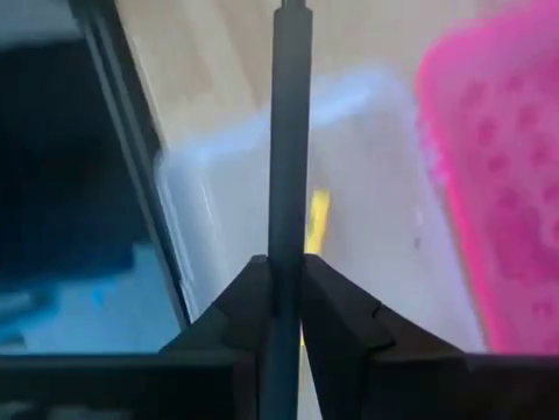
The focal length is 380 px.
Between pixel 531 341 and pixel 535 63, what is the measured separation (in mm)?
125

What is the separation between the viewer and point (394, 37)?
192 mm

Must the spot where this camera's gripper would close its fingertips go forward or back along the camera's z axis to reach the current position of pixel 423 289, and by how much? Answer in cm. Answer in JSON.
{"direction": "forward", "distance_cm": 8.7}

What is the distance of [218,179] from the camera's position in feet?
0.76

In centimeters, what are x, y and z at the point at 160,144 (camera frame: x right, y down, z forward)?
(-7.9, -4.3, 24.4)

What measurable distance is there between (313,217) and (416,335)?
14.9 cm

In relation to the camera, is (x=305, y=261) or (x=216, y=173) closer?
(x=305, y=261)

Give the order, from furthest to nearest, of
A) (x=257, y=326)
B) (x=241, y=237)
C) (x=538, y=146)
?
(x=241, y=237)
(x=538, y=146)
(x=257, y=326)

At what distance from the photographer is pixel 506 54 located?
17.7 cm

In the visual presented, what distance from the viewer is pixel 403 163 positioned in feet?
0.64

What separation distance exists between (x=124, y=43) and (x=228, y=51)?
82 mm

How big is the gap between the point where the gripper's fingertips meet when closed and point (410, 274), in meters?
0.11

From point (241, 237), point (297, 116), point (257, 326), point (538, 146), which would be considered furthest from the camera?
point (241, 237)

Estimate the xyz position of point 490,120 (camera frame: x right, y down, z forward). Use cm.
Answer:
(9.7, -4.1, 18.1)

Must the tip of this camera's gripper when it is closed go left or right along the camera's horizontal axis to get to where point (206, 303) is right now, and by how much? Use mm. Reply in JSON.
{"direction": "left", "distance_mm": 49}

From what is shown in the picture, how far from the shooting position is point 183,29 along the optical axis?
232mm

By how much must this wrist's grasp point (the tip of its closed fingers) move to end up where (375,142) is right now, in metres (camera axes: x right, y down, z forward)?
(0.047, -0.053, 0.089)

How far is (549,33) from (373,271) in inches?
5.19

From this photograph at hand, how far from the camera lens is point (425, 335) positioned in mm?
64

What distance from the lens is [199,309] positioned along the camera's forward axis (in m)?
0.24

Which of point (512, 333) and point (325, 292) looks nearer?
point (325, 292)

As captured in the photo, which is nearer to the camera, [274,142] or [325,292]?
[325,292]

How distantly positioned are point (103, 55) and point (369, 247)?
21.8 cm

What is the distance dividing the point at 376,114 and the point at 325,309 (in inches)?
5.66

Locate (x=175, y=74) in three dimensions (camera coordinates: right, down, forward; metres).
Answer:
(-0.067, -0.086, 0.236)

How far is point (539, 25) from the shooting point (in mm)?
173

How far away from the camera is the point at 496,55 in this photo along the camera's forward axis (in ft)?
0.58
